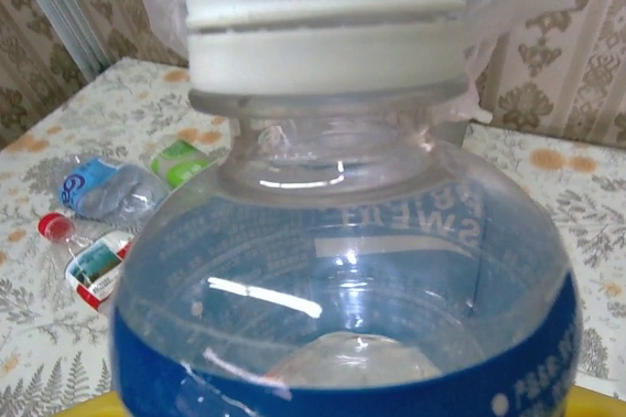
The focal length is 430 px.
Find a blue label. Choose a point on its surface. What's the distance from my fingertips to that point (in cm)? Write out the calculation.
Where the fingertips would meet: pixel (344, 386), depth ≈ 9.3 cm
Blue label: pixel (95, 172), depth ≈ 53.6 cm
Ahead = object depth - fingertip depth = 53.6 - 9.3 = 44.3 cm
Right of the fingertips ≈ -30.8 cm
Down from the fingertips ≈ -9.8 cm
Total distance = sqrt(ahead^2 + right^2 + down^2) = sqrt(44.3^2 + (-30.8)^2 + (-9.8)^2) = 54.8 cm
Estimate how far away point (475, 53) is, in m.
0.275
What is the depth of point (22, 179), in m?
0.618
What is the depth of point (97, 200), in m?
0.512
